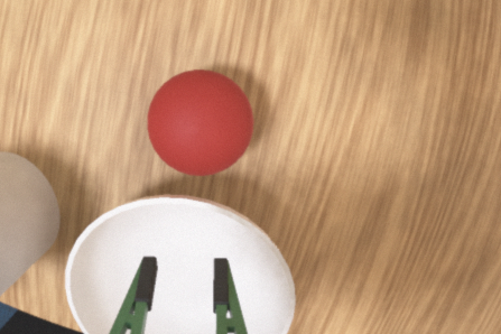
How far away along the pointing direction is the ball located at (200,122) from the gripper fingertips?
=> 5.9cm
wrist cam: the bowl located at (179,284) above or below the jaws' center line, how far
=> 10.2cm down
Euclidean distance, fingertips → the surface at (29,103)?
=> 16.6cm
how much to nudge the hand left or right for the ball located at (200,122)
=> 0.3cm right
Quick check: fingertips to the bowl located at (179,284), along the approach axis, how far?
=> 7.1cm
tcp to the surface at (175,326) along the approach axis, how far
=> 5.4cm
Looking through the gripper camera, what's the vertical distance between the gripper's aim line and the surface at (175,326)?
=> 13.2cm down
